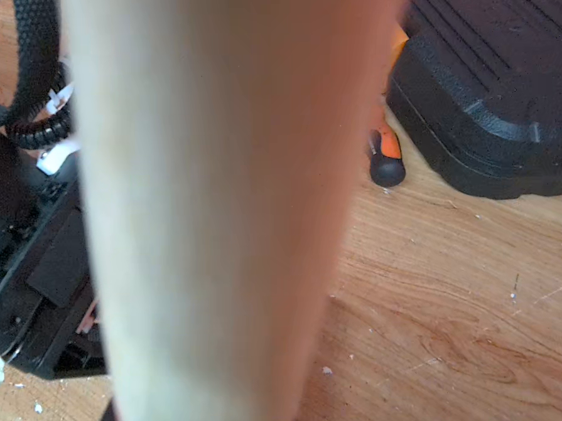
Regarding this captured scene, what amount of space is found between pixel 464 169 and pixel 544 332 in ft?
0.307

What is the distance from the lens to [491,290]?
29.2cm

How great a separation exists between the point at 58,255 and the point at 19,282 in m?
0.014

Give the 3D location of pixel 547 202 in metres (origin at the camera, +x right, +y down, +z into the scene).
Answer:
(0.176, -0.010, 0.334)

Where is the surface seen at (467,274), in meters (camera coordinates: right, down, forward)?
(0.109, 0.033, 0.296)

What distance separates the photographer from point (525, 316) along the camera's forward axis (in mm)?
285

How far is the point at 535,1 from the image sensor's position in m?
0.350

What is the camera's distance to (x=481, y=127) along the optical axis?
0.282m

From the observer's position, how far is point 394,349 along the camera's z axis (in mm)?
265

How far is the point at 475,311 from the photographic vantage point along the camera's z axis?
283mm

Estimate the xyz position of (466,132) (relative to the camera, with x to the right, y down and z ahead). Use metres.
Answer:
(0.113, -0.049, 0.290)

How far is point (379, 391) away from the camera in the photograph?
0.825 feet

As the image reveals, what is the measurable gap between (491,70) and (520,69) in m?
0.018

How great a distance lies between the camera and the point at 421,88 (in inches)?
12.40

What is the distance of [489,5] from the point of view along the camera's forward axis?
345mm

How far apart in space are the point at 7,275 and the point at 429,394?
0.216 m

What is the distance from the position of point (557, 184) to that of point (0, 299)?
326 mm
